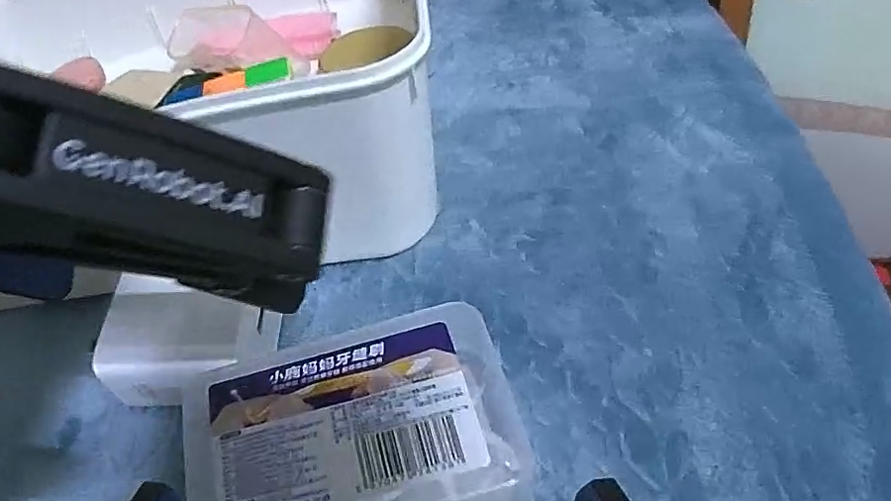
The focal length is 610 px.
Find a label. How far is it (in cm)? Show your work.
Position in the image: (380, 415)
Edges: (215, 456), (472, 392)
Size in the image = sqrt((472 - 215)^2 + (456 - 392)^2) = 265 px
True size: about 6.7 cm
Distance from the camera = focal length * true size / size in the image = 610 * 6.7 / 265 = 15.4 cm
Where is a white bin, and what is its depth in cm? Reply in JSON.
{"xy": [363, 125], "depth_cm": 16.6}
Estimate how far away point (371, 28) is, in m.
0.300
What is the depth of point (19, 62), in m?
0.361
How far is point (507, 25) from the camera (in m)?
0.310
